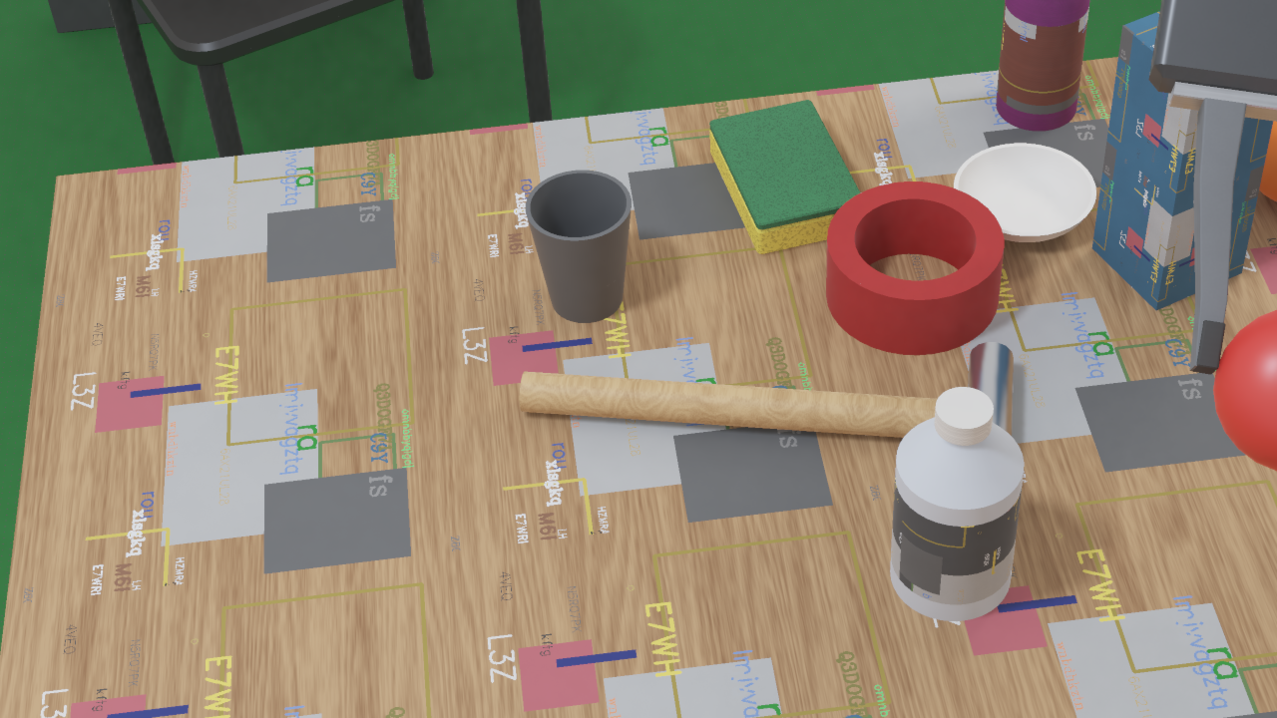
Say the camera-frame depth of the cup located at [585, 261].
~1.32 meters
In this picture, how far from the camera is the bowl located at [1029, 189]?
~1.44 meters
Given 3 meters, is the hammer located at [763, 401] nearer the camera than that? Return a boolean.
true
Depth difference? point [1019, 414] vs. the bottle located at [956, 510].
~0.17 meters
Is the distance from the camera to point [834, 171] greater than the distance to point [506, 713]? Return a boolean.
true
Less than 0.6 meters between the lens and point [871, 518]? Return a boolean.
false
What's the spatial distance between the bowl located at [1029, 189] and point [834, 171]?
~0.13 meters
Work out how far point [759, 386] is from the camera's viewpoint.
~1.33 meters
